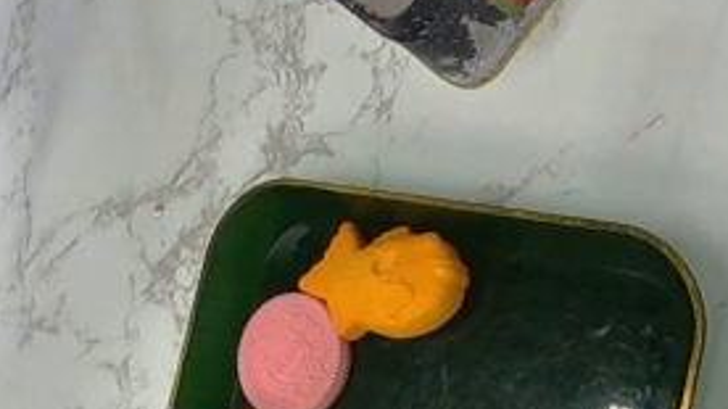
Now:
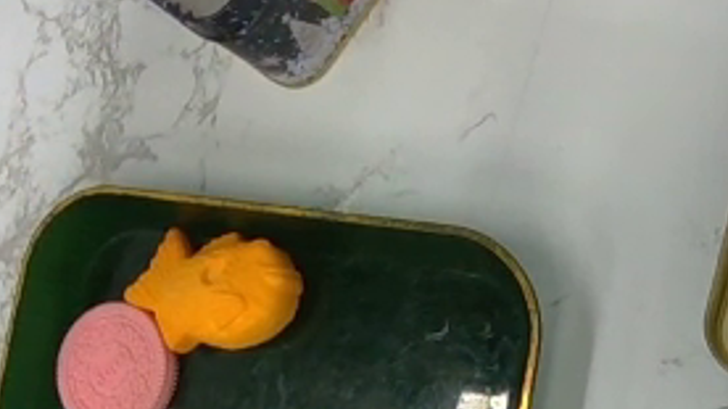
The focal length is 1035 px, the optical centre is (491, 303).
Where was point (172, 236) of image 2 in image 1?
[346, 228]
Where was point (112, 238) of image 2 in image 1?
[289, 229]
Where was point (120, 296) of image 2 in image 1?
[294, 285]
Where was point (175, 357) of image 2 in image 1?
[346, 344]
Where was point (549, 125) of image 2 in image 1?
[720, 127]
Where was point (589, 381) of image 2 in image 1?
out of view
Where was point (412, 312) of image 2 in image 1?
[575, 309]
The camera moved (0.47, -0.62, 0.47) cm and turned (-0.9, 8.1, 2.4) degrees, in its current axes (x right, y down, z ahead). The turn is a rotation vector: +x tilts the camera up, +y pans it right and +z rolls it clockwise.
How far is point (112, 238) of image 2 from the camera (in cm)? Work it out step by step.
Same point in image 1: (289, 229)
Lens distortion: small
Corrected for the turn = (289, 229) rotated by (0.9, -8.1, -2.4) degrees = (128, 221)
Disparity in y = 221 - 238 = -17 px
Pixels from centre = 221 - 303 = -82 px
Depth = (focal length * move down - pixels from centre * move ahead) / disparity = (1035 * (-0.62) - (-82) * 0.47) / (-17) = (-641.7 - (-38.54)) / (-17) = -603.16 / (-17) = 35.5 cm
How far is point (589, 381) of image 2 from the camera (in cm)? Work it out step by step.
Same point in image 1: out of view, so can't triangulate
Depth ~ 29.8 cm
